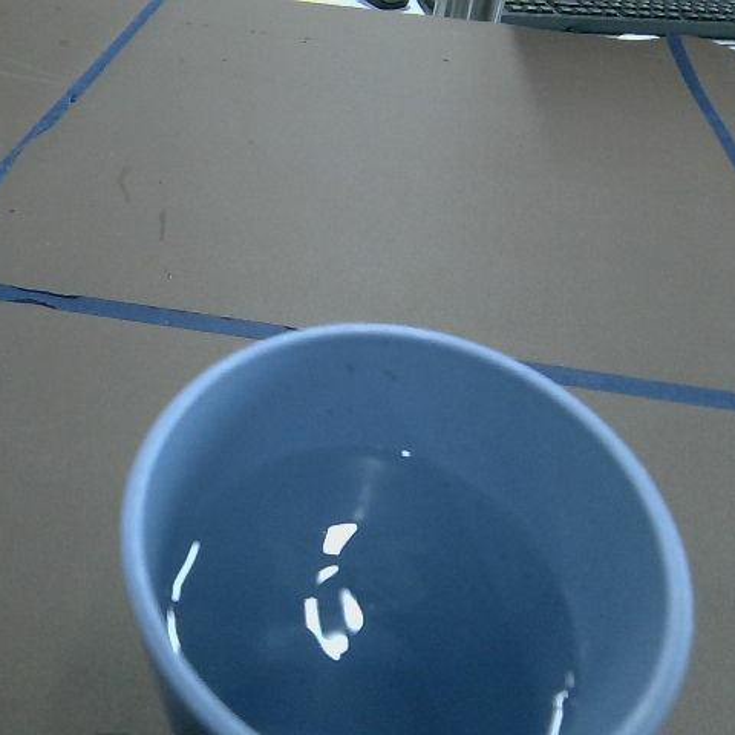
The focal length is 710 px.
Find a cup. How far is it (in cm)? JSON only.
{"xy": [443, 470], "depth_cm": 14.6}
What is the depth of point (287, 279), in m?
0.310
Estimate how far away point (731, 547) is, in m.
0.226
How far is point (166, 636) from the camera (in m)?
0.109
